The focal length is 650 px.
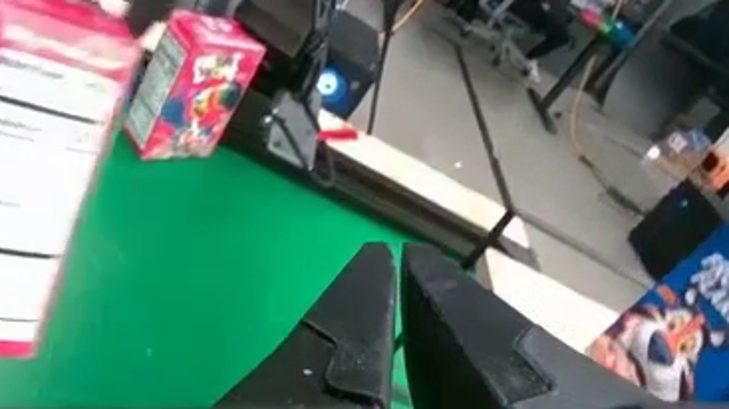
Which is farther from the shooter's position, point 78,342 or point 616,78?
point 616,78

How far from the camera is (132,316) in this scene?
0.416m

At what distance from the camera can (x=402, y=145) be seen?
3046 millimetres

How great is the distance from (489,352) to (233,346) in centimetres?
40.0

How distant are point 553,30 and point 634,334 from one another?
15.741 ft

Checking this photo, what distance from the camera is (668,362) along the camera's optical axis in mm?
333

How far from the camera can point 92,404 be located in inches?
14.17

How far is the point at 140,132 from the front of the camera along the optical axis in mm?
528

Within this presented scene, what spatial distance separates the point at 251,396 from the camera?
61 mm

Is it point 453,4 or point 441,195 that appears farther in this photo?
point 453,4

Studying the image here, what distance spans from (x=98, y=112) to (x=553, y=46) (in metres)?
5.010

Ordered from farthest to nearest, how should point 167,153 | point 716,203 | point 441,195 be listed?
point 716,203 → point 441,195 → point 167,153

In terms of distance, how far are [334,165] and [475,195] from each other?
25.4 cm

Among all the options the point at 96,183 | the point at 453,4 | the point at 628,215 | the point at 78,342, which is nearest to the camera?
the point at 78,342

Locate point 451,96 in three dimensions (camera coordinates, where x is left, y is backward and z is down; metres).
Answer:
(-0.541, -4.006, -0.677)

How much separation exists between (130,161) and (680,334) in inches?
16.37

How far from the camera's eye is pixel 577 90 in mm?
4979

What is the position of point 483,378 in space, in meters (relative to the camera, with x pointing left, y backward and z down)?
(-0.012, -0.065, 0.017)

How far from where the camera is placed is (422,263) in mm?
96

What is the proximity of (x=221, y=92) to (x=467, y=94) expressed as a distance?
381.2cm

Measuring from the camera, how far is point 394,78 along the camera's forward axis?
3.713 meters

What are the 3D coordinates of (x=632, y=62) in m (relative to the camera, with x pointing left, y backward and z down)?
(-2.019, -4.850, -1.074)

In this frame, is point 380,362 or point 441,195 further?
point 441,195
